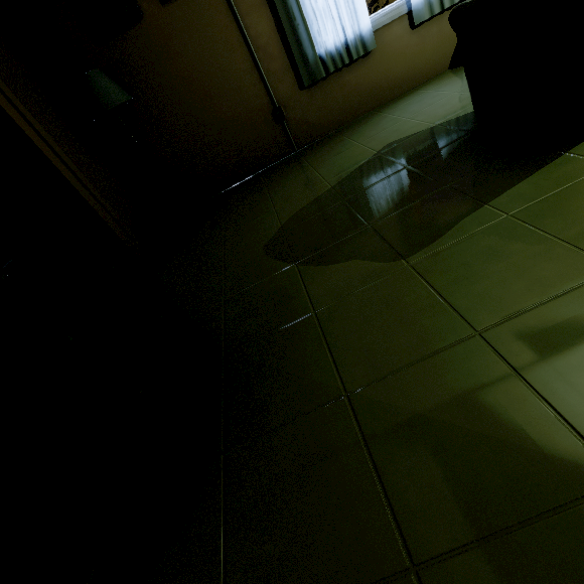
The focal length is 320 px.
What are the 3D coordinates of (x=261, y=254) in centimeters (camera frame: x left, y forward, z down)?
(21, 227, -26)

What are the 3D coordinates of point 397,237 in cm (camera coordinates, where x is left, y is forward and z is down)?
(-57, 171, -29)

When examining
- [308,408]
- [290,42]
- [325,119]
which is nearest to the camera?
[308,408]

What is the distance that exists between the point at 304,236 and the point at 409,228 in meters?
0.72

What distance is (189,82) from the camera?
3354mm

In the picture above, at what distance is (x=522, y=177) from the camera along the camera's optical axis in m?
1.61

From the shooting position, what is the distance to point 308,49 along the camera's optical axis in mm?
3312

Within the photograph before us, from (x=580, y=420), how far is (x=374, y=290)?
84 cm

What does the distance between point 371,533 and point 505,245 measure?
119 cm

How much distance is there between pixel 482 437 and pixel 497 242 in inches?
34.2

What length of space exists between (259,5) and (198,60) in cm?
78

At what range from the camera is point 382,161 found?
254 centimetres

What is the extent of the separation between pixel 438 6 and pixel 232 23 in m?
2.15

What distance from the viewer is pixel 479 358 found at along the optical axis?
1.03 meters

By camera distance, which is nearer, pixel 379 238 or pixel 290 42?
pixel 379 238

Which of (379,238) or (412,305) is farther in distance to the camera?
(379,238)

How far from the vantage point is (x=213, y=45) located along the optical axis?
323 cm

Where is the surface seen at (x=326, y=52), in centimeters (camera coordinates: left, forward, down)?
(-37, 336, -251)

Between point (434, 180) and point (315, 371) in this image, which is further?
point (434, 180)

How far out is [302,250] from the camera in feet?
6.73

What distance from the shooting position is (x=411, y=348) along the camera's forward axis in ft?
3.83

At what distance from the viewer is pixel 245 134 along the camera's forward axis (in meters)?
3.70

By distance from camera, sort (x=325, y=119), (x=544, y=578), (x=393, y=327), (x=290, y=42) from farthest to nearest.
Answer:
1. (x=325, y=119)
2. (x=290, y=42)
3. (x=393, y=327)
4. (x=544, y=578)
